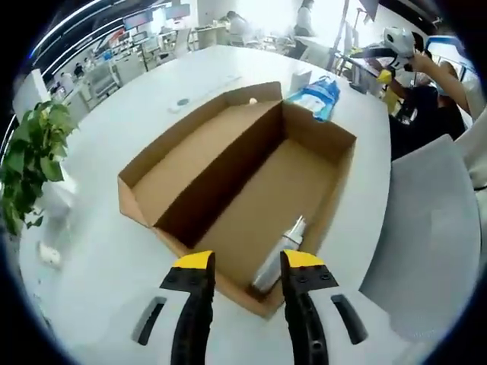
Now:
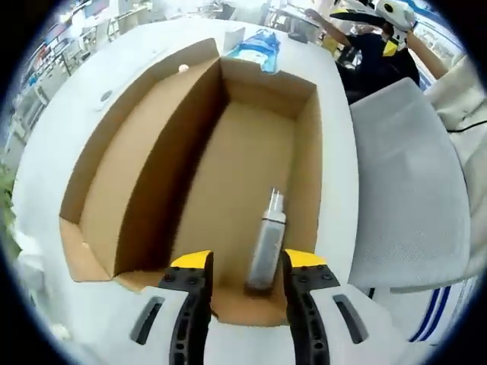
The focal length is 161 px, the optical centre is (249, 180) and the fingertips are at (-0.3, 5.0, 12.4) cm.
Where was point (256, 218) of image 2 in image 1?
[279, 236]
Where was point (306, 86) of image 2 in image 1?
[347, 137]
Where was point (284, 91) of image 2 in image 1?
[328, 139]
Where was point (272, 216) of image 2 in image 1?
[291, 236]
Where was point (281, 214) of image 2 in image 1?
[299, 237]
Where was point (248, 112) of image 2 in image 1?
[296, 152]
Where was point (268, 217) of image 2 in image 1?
[288, 236]
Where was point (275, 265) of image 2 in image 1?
[279, 275]
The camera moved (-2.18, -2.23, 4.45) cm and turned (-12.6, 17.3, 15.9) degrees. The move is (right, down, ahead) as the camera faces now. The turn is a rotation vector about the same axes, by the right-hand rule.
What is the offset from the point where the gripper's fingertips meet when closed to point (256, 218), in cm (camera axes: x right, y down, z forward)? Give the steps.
Match in image 1: (279, 236)
Lens distortion: too large to triangulate
Depth by eye ≈ 20.2 cm
Right of the camera ≈ 1.0 cm
Down from the camera ≈ 4.9 cm
Offset = (right, down, depth) - fingertips = (1.0, 4.9, 20.2) - (-0.3, 5.0, 12.4) = (1.3, -0.1, 7.8) cm
Between the fingers? no
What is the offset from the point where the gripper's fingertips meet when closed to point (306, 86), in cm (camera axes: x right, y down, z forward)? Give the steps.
Match in image 1: (347, 137)
Lens distortion: too large to triangulate
Depth by eye ≈ 19.9 cm
Right of the camera ≈ 8.5 cm
Down from the camera ≈ -14.1 cm
Offset = (right, down, depth) - fingertips = (8.5, -14.1, 19.9) - (-0.3, 5.0, 12.4) = (8.8, -19.1, 7.5) cm
Between the fingers? no
